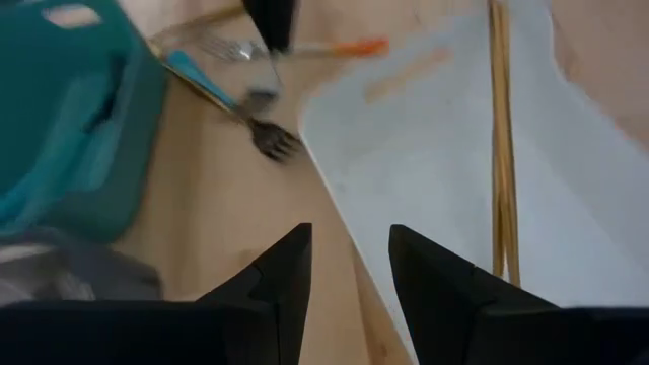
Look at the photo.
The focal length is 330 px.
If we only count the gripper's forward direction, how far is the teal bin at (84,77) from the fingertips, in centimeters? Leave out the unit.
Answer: 24.4
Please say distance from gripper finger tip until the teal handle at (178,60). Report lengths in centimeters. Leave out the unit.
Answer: 29.7
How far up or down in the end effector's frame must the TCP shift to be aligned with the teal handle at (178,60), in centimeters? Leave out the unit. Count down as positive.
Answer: -6.2
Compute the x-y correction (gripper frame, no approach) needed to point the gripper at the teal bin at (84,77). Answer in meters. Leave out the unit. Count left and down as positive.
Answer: (+0.252, -0.046)
